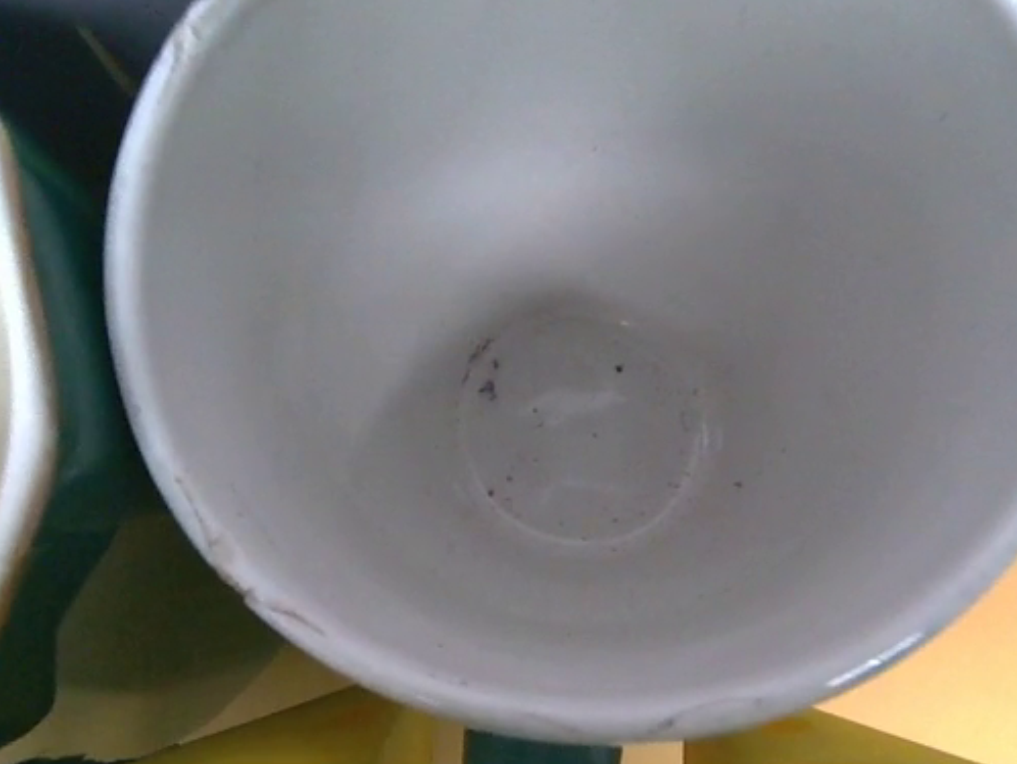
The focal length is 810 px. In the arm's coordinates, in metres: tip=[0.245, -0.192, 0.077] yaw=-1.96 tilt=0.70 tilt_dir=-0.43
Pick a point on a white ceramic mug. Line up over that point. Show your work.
White ceramic mug: at (617, 305)
Where the gripper would land: (559, 718)
Error right in the image: about 0.011 m
Error up in the image: about 0.064 m
Image right, in the arm's axes = (cos(yaw), sin(yaw)) = (cos(-1.96), sin(-1.96)) = (-0.379, -0.925)
Image up, in the arm's axes = (-sin(yaw), cos(yaw)) = (0.925, -0.379)
Move = error right * image right + error up * image up = 0.011 * (-0.379, -0.925) + 0.064 * (0.925, -0.379) = (0.055, -0.034) m
New position = tip + move = (0.245, -0.192) + (0.055, -0.034) = (0.300, -0.226) m
Distance to move = sqrt(0.055^2 + (-0.034)^2) = 0.065 m
Lined up already (within 0.02 m)? 0.065 >= 0.02, so no
